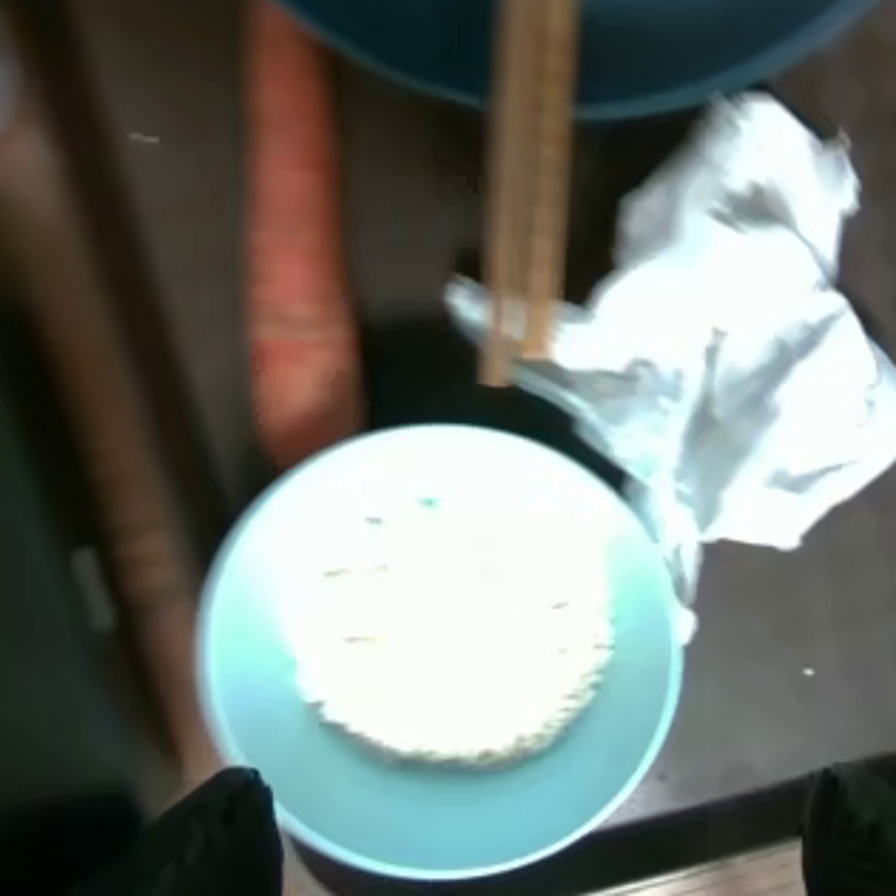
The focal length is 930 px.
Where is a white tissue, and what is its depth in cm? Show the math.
Location: (715, 371)
Edges: (629, 197), (854, 491)
Size in the image = √((854 − 629)² + (491 − 197)²) = 370 px
Actual size ≈ 9.6 cm
Distance = focal length × actual size ÷ size in the image = 930 × 9.6 ÷ 370 = 24.1 cm
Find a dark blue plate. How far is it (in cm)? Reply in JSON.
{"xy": [689, 35], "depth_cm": 23.6}
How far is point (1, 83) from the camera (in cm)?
24.0
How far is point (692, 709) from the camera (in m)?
0.288
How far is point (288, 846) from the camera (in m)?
0.276
